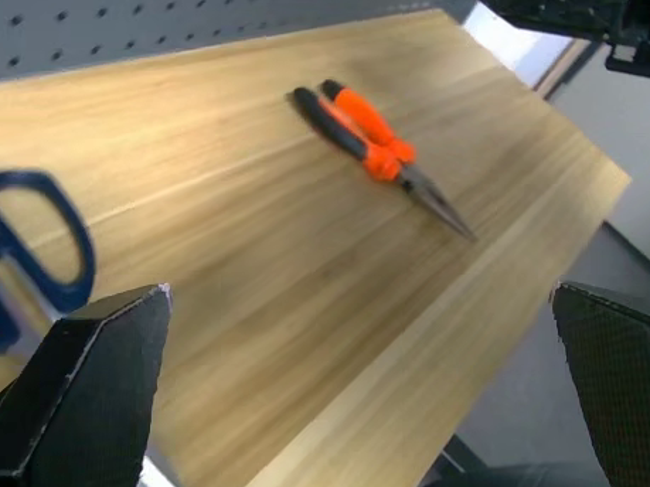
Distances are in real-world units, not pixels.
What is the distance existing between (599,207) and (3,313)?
50.2 cm

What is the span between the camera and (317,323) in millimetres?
295

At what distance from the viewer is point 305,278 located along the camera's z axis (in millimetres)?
310

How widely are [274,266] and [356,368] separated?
7.0 cm

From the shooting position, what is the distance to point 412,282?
34.8 cm

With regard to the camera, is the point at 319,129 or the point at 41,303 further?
the point at 319,129

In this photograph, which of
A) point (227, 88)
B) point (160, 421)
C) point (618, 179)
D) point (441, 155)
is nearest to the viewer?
point (160, 421)

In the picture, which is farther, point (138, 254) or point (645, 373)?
point (138, 254)

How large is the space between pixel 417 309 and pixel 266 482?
0.142 meters

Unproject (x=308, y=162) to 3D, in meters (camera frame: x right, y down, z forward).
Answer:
(-0.012, -0.054, 0.374)

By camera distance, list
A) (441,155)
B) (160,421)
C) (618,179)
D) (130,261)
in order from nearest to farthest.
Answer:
(160,421) → (130,261) → (441,155) → (618,179)

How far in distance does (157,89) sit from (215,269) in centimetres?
13.5

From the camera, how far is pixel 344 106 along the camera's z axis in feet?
1.364

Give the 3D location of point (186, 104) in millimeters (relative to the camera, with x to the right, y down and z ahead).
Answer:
(-88, -88, 353)

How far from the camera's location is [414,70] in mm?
528

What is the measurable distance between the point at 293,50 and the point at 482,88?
0.224m

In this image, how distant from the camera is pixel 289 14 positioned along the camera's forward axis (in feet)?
1.465

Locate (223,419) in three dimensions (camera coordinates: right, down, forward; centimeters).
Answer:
(-4.5, 7.7, 24.1)

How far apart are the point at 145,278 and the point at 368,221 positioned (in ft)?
0.507

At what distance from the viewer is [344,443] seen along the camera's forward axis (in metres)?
0.260

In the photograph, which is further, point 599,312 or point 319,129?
point 319,129

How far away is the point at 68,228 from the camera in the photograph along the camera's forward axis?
261mm

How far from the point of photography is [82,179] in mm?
283
